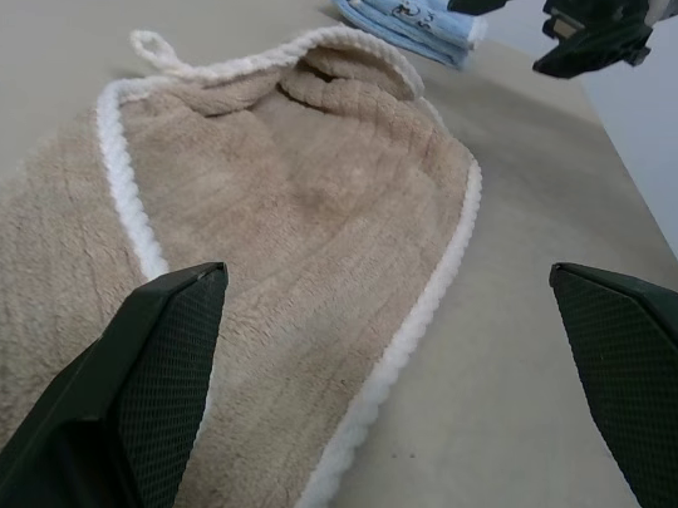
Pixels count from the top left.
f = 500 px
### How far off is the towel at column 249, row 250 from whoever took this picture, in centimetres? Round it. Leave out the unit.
19

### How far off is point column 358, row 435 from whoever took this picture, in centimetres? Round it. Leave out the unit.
16

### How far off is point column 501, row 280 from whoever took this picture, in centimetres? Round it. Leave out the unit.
24

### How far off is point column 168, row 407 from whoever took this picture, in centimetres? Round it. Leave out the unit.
7

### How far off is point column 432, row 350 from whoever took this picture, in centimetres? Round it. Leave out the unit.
20

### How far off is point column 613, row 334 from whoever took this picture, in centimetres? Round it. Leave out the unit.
8

